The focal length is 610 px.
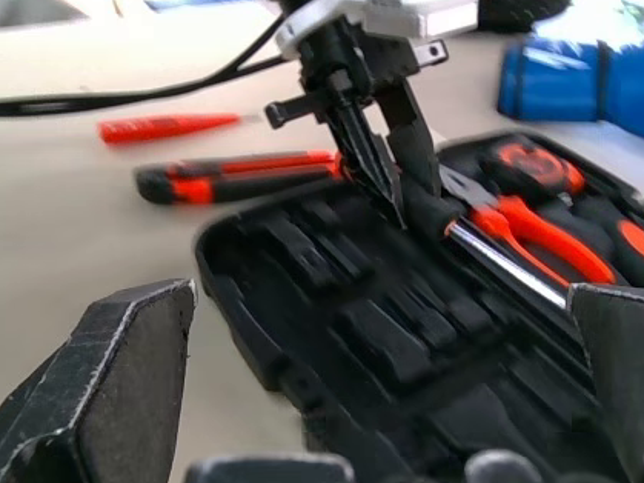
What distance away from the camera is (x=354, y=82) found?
30.4cm

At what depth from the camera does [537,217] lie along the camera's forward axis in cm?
33.9

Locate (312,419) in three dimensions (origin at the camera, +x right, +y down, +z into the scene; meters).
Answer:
(-0.004, 0.075, 0.247)

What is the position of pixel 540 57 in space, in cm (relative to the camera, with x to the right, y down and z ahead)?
(17.6, -14.8, 48.3)

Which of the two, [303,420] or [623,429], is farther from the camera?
[303,420]

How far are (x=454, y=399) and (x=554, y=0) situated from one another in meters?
0.516

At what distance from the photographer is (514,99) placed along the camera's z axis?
19.00 inches

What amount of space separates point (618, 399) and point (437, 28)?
0.205m

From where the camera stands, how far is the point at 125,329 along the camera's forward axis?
0.072m

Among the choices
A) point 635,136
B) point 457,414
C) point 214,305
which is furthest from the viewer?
point 635,136

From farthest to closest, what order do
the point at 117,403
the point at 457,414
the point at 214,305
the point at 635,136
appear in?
the point at 635,136
the point at 214,305
the point at 457,414
the point at 117,403

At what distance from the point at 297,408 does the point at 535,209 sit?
0.648 feet

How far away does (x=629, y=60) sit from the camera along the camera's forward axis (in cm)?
44.9

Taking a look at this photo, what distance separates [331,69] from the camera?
0.996ft

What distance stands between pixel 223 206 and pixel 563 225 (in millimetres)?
205

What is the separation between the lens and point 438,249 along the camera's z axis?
32.5 centimetres

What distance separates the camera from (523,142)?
416mm

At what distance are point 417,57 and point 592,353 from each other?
0.252 metres

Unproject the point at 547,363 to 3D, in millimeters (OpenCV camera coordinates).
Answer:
(105, 57, 269)

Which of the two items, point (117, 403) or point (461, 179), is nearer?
point (117, 403)

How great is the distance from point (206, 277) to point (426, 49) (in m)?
0.168

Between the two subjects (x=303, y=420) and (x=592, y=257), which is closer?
(x=303, y=420)

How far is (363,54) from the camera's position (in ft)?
0.989
